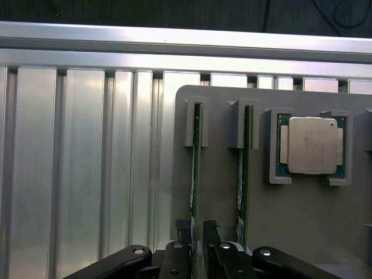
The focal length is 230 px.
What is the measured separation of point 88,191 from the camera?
0.627ft

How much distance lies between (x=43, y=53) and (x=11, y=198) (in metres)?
0.124

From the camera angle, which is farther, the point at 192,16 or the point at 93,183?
the point at 192,16

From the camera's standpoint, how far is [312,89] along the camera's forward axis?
19.6 cm

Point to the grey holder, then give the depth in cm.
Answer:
(221, 192), 18.0 cm

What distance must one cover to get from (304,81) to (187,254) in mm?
176

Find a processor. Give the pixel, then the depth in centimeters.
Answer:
(308, 145), 17.1 centimeters

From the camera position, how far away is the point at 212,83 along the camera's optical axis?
194mm

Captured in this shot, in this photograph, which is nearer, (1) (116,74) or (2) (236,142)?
(2) (236,142)

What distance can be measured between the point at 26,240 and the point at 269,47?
0.857 feet

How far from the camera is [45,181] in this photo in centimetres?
19.0

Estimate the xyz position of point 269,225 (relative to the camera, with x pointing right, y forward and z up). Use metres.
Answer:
(0.066, 0.181, -0.066)

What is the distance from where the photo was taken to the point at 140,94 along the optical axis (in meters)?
0.194

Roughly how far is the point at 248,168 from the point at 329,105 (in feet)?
0.303

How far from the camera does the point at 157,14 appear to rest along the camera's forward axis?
1.040m

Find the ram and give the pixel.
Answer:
(196, 168)

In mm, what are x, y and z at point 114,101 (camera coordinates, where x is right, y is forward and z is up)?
(-60, 194, 35)

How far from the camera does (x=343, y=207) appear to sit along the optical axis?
7.24 inches

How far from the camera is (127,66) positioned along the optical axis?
0.192 meters

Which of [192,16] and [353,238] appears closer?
[353,238]
